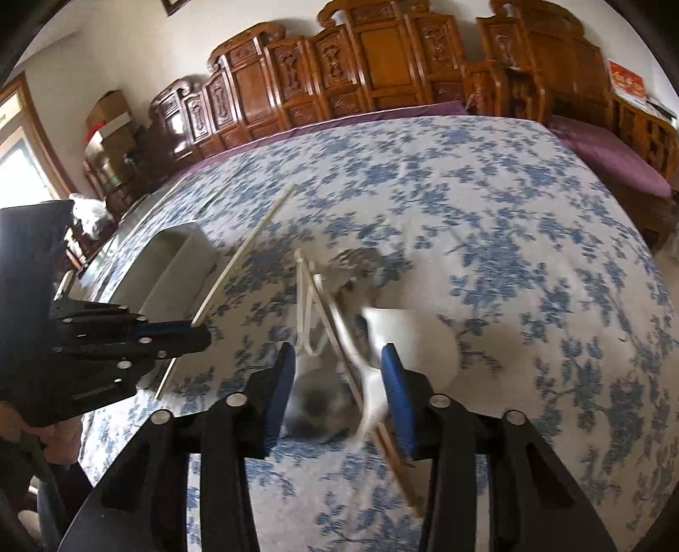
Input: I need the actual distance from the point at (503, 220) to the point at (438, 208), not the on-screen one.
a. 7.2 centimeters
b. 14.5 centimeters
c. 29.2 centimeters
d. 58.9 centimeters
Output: a. 7.2 centimeters
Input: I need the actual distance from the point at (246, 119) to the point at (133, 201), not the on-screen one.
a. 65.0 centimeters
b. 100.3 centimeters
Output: b. 100.3 centimeters
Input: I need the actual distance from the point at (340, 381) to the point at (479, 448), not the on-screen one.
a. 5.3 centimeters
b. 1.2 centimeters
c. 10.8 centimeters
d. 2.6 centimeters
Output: c. 10.8 centimeters
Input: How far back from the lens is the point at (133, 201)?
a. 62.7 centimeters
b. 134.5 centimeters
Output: b. 134.5 centimeters
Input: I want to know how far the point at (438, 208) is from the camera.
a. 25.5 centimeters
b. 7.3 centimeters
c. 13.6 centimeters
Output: a. 25.5 centimeters
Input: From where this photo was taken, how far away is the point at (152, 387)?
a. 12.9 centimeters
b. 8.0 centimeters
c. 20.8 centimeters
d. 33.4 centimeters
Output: c. 20.8 centimeters
